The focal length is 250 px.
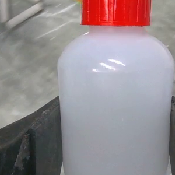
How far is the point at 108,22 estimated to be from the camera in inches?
4.32

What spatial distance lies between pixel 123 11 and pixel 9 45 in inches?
12.04

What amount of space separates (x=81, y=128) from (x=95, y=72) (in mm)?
27

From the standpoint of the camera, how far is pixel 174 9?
35.8 cm

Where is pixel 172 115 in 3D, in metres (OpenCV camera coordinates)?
(0.041, 0.013, 0.118)

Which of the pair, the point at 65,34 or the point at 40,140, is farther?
the point at 65,34

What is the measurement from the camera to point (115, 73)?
0.356 feet

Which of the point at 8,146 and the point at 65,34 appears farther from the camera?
the point at 65,34

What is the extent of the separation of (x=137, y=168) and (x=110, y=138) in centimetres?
2.0

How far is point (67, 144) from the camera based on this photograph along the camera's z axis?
0.415ft

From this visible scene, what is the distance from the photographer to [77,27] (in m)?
0.37

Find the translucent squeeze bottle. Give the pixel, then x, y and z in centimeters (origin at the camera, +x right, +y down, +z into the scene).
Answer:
[114,81], at (1.2, -0.3, 10.9)

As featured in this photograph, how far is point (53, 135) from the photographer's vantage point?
0.12 m

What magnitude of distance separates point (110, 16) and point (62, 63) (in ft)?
0.10

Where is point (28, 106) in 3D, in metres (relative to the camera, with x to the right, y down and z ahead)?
(-0.081, 0.026, 0.377)

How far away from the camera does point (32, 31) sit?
38.1 centimetres

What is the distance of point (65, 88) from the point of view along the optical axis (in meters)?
0.12

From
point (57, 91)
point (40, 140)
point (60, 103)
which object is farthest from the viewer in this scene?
point (57, 91)
